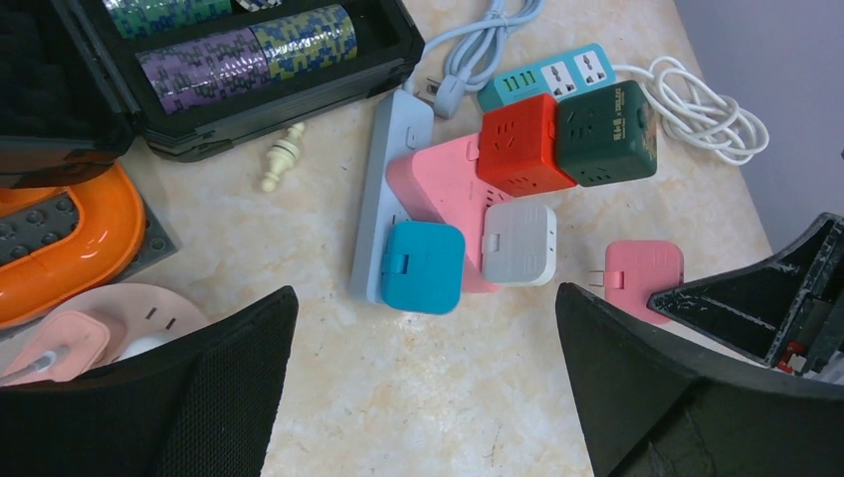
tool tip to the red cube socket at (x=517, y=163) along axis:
6.8 in.
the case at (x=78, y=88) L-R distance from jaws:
7.8 in left.
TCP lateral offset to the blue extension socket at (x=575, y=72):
5.9 in right.
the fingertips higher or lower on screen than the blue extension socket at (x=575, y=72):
Lower.
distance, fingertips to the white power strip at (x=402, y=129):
8.8 in.
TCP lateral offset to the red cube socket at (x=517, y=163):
2.6 in right.
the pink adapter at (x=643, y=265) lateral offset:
6.7 in right.
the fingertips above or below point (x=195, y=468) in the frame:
Above.
